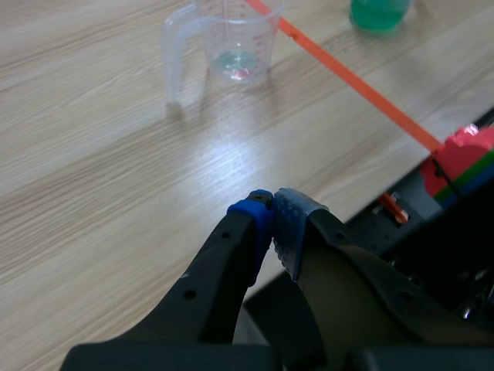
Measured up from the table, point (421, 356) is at 0.204 m.
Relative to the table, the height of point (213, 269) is 0.176 m.
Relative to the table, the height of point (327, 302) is 0.161 m.
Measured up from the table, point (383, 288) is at 0.185 m.
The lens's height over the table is 0.253 m.
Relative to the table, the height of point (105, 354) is 0.202 m.
